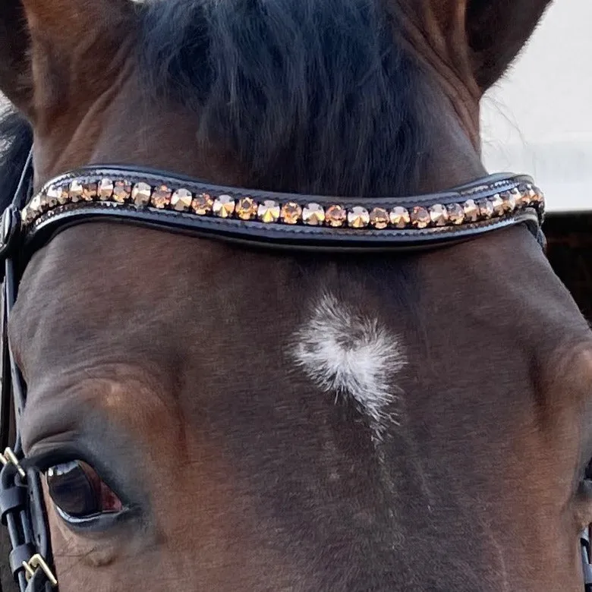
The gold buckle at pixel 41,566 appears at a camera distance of 678 mm.
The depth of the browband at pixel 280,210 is 630 mm.
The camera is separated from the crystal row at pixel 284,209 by 630 mm.
